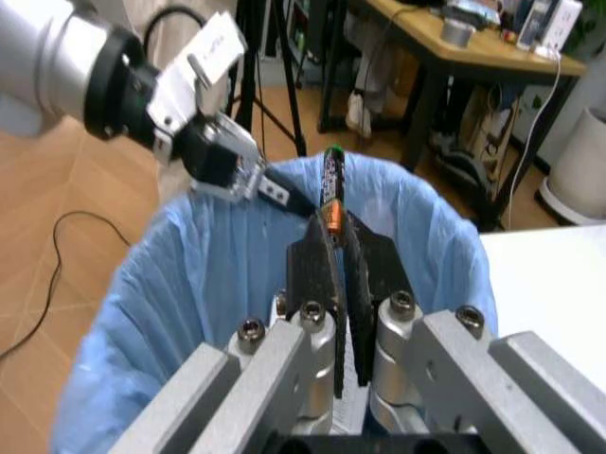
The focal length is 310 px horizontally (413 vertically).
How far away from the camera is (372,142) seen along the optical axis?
2179 mm

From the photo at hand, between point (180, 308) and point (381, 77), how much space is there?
188.9 cm

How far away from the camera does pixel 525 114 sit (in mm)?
2378

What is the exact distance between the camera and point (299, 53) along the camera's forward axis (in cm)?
263.2

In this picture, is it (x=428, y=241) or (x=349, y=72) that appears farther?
(x=349, y=72)

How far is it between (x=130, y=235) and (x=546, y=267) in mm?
1354

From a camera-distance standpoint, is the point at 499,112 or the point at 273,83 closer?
the point at 499,112

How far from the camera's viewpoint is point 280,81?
2.505 metres

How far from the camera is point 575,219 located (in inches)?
71.45

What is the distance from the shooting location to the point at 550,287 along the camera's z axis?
12.49 inches

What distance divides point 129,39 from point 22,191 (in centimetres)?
151.7

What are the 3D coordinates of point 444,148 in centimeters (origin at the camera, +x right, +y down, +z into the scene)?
(87.7, -38.3, 185.9)

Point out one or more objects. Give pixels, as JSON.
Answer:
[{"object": "slim dark wrapper", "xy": [332, 193]}]

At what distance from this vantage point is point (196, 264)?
0.846ft

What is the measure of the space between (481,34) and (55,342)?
183.6 centimetres

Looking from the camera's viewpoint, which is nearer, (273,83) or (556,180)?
(556,180)

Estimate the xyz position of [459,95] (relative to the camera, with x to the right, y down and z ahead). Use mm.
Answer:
(1021, -659, 1953)

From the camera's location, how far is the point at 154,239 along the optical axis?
22.6cm
